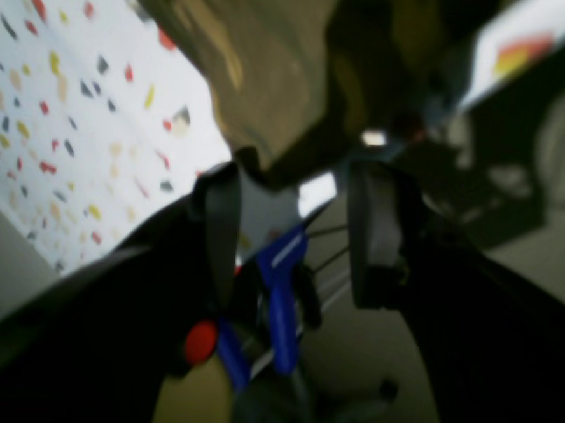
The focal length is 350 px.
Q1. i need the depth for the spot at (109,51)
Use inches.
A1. about 6 inches

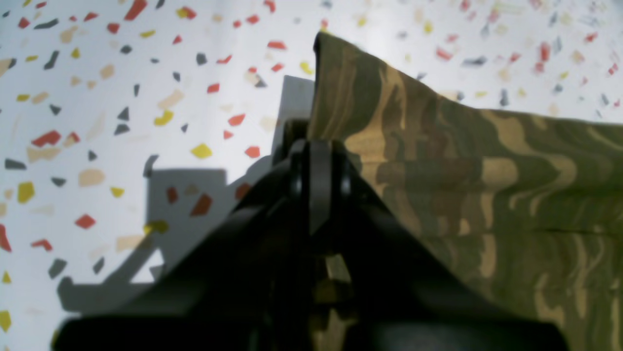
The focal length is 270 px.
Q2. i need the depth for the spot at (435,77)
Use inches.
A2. about 7 inches

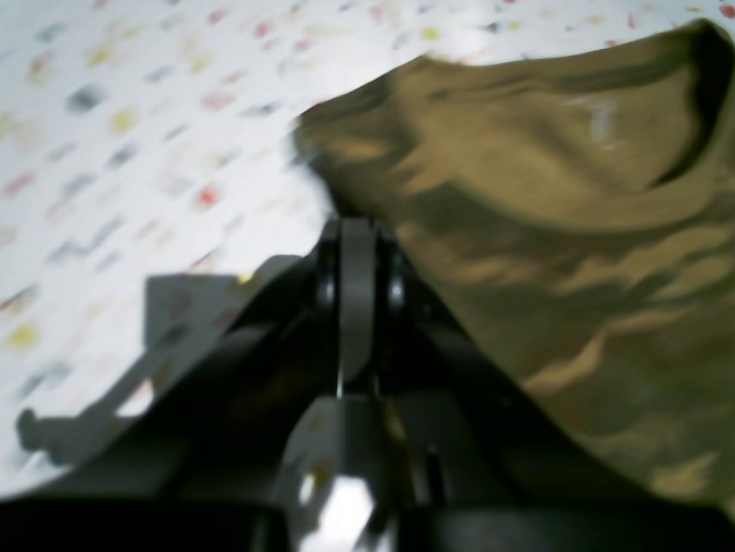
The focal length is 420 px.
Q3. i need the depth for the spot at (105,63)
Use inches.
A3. about 8 inches

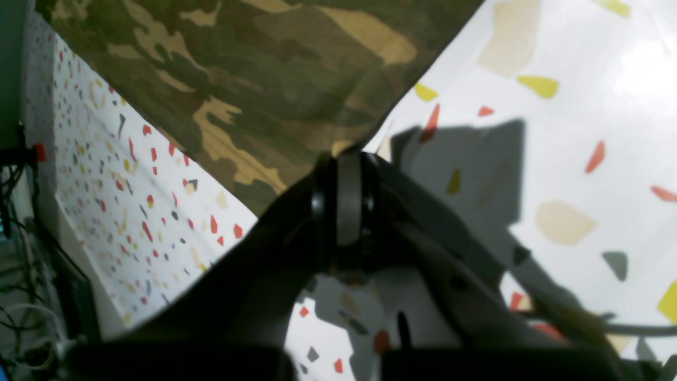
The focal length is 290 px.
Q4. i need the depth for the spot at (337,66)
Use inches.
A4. about 4 inches

